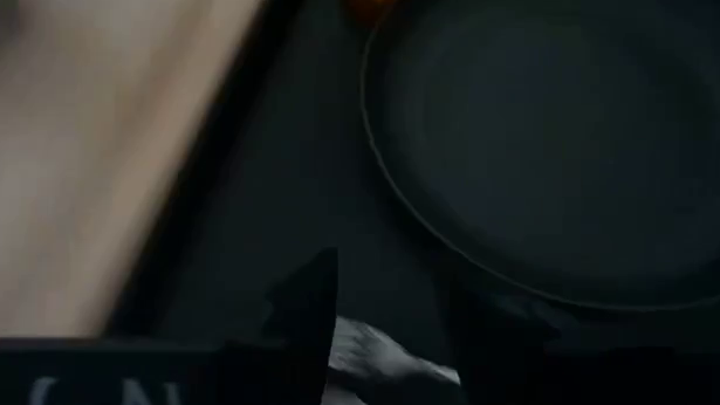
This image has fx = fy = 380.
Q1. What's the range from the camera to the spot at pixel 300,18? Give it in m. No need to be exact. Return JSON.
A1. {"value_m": 0.28}

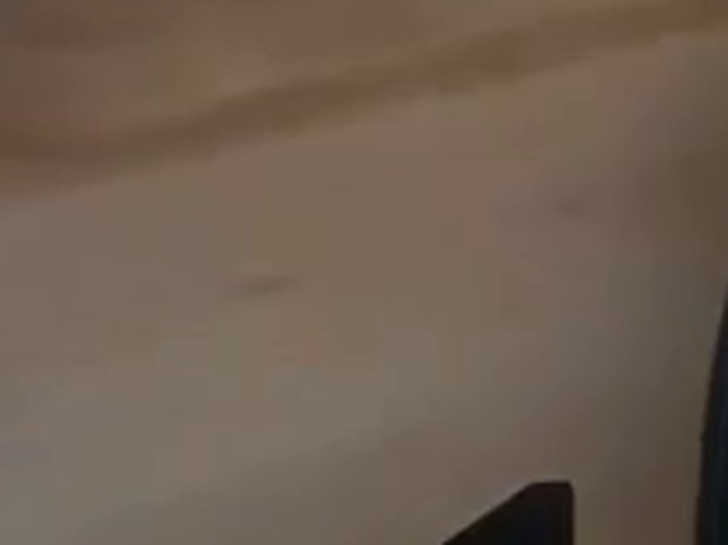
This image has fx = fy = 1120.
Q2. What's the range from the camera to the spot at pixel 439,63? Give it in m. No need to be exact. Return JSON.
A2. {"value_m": 0.16}

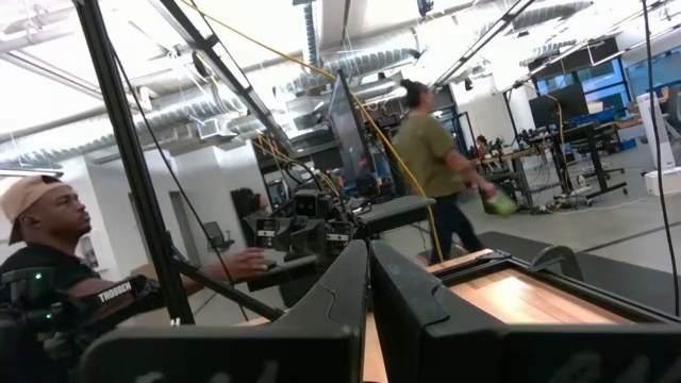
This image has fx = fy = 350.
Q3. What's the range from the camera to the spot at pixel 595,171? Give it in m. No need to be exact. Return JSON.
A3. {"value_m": 4.36}

